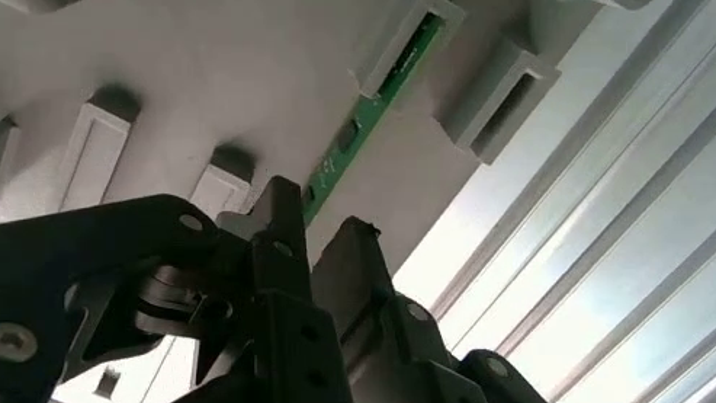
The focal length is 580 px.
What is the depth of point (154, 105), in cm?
20.7
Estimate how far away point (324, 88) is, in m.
0.20
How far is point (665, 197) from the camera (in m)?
0.22
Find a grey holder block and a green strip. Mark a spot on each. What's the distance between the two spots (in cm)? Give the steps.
Grey holder block: at (514, 79), depth ≈ 17.6 cm
Green strip: at (369, 109), depth ≈ 19.2 cm
Offset across the image ≈ 4.3 cm
Depth offset = 19.2 - 17.6 = 1.6 cm
Total distance = √(offset across the image² + depth offset²) = √(4.3² + 1.6²) = 4.6 cm
